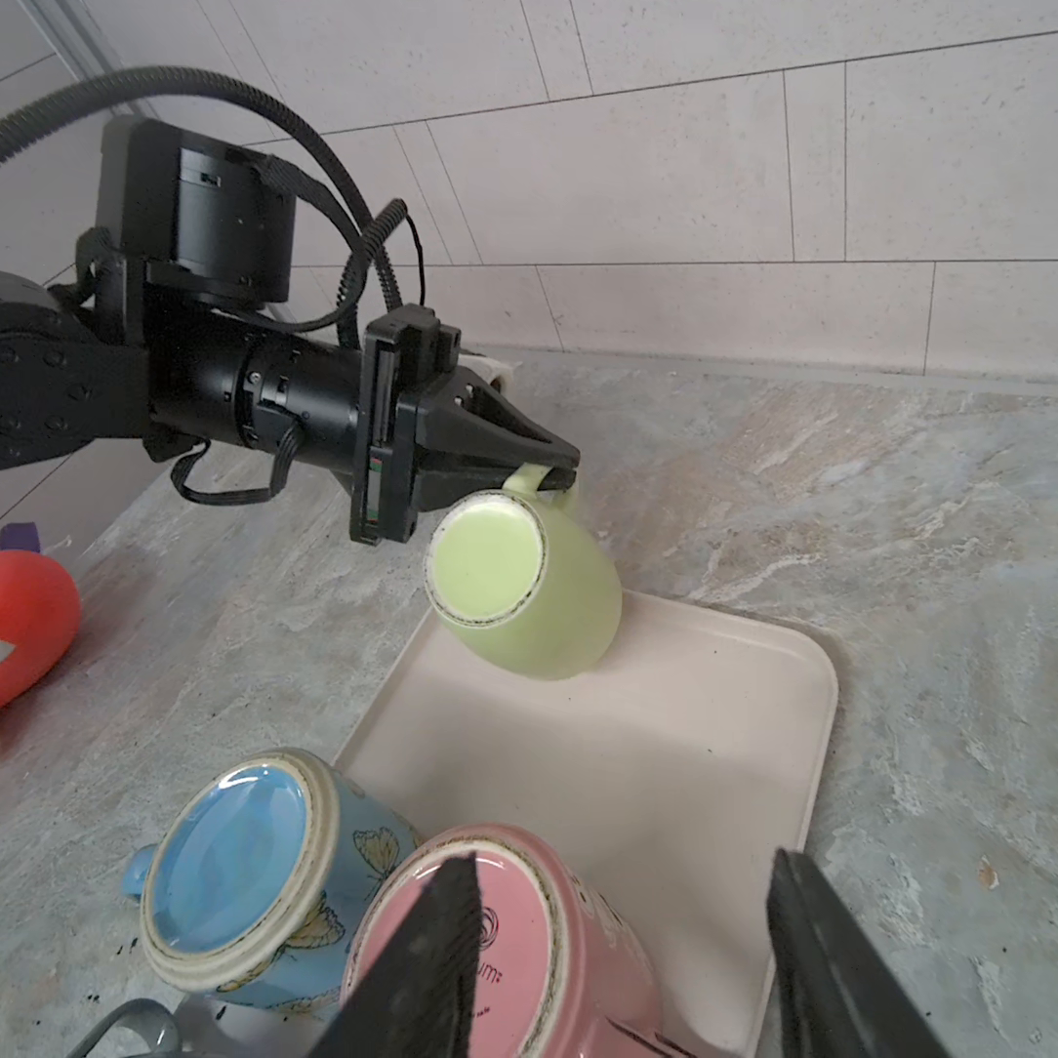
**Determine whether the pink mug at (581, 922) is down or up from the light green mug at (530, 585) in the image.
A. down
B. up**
A.

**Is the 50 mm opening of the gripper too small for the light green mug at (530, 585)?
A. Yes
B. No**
A.

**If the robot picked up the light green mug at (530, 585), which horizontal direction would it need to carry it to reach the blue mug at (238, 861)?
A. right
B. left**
B.

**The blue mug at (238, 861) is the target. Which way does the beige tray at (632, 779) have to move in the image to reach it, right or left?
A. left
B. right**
A.

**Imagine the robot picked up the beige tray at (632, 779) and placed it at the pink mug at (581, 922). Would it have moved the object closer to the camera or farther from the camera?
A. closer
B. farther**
A.

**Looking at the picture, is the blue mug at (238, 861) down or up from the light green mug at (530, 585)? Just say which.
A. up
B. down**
B.

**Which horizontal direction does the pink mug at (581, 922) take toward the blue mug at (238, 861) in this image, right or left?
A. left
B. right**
A.

